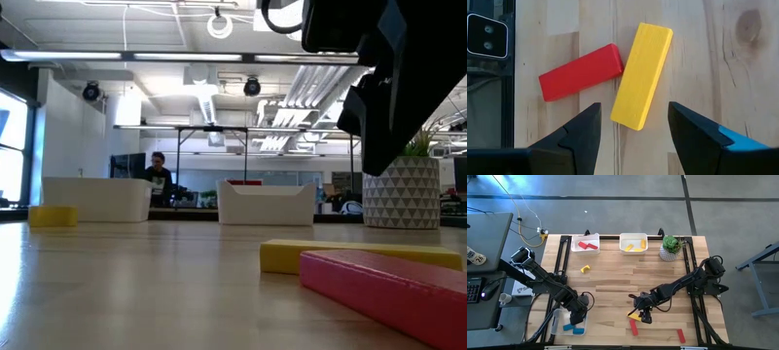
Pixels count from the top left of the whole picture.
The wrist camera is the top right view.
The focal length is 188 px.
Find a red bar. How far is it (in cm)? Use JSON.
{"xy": [581, 72], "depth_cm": 18.3}
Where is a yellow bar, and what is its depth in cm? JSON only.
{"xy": [641, 75], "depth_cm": 16.1}
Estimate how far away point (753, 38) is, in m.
0.146
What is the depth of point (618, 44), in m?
0.187
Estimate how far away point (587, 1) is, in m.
0.202
